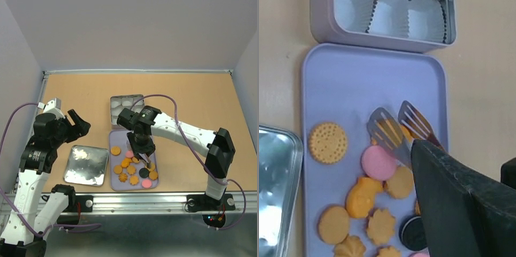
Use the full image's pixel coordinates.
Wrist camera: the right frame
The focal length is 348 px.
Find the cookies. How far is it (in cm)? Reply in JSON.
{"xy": [380, 227], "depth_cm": 42.2}
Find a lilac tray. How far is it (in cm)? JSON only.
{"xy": [336, 85], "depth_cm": 42.4}
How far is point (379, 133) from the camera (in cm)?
43.3
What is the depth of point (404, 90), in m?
0.48
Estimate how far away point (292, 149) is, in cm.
38.7
